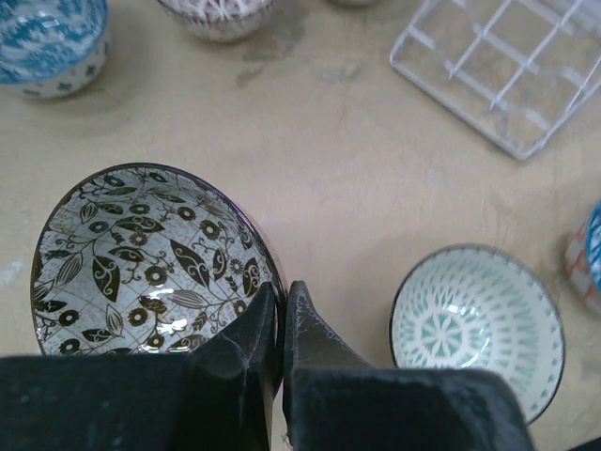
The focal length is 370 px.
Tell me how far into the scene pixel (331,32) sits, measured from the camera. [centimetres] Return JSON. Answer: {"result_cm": 35.3}
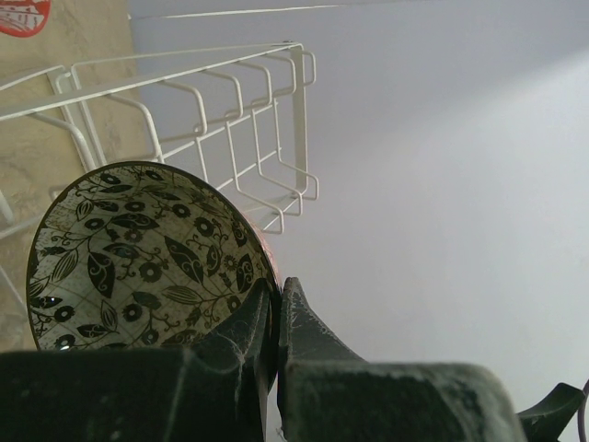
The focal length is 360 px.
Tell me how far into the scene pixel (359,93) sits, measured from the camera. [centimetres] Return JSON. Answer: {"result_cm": 63.5}
